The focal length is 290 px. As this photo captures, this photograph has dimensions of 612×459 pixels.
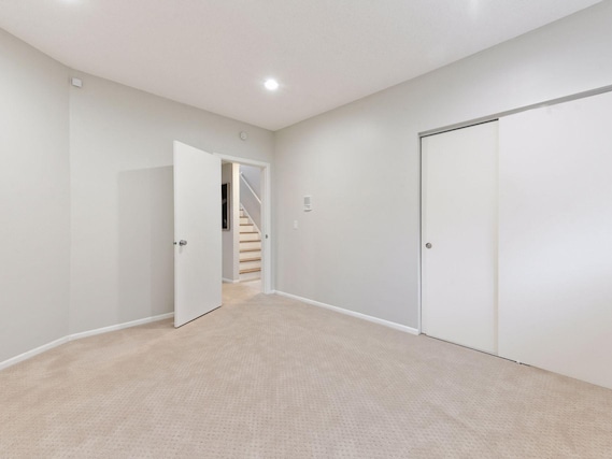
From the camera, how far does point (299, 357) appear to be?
2.40 m

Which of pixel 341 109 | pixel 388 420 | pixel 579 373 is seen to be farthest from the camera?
pixel 341 109

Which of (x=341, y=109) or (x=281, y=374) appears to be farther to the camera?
(x=341, y=109)

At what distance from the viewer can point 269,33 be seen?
221cm

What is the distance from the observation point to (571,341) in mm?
1977

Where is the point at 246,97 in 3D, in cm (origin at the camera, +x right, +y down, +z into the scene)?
(-67, -151, 332)

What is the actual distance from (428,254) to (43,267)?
346 cm

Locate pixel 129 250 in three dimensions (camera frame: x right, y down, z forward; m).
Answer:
(-1.87, 0.23, 3.17)

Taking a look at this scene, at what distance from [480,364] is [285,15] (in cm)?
298

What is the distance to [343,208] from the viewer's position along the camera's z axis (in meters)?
3.56

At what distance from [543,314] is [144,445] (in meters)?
2.70

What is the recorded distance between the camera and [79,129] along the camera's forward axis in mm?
2860

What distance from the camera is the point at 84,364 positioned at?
7.60ft

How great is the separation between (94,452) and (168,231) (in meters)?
2.34

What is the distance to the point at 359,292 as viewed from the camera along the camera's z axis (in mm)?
3369

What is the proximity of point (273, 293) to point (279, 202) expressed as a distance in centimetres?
144

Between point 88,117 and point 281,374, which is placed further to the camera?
point 88,117

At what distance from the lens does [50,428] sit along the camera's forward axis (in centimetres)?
159

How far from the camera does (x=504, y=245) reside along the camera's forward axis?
2.28m

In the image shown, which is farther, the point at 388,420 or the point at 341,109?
the point at 341,109

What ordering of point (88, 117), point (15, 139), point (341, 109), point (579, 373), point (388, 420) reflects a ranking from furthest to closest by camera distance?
point (341, 109) > point (88, 117) > point (15, 139) > point (579, 373) > point (388, 420)

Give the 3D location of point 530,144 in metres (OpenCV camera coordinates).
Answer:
(1.73, -0.65, 2.14)

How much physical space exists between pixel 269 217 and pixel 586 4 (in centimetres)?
385
